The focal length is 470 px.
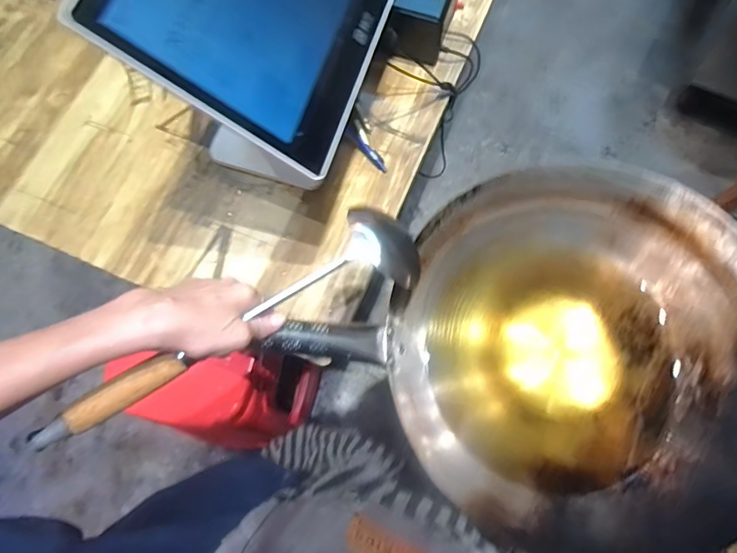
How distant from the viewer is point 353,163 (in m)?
0.690

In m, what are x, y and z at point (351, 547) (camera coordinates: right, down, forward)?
(-0.008, 0.136, 0.238)

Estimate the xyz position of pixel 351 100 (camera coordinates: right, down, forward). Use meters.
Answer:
(-0.019, -0.190, 0.511)

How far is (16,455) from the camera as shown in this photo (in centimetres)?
120.2

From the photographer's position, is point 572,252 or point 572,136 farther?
point 572,136

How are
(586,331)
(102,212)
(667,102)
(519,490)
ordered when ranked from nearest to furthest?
(519,490) → (586,331) → (102,212) → (667,102)

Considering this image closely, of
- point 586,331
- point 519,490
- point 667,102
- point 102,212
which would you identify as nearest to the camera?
point 519,490

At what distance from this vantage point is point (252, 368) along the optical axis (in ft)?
2.761

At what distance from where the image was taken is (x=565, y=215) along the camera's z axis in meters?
0.554

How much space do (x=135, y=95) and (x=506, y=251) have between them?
2.003ft

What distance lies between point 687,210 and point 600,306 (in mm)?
137

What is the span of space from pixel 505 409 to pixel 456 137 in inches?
43.01

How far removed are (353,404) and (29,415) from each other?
0.815 m

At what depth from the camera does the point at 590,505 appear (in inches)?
18.24

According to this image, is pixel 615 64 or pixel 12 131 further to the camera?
pixel 615 64

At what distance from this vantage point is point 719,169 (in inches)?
53.14

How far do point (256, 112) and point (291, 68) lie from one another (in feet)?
0.240

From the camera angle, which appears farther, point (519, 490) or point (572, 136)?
point (572, 136)

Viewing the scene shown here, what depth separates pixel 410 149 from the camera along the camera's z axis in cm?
69.5

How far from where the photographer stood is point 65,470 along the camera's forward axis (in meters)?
1.195

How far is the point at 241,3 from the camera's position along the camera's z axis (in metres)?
0.459

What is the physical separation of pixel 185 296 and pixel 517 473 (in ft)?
1.223

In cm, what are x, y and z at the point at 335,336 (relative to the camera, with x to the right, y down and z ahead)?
(-3.1, 5.7, 44.7)
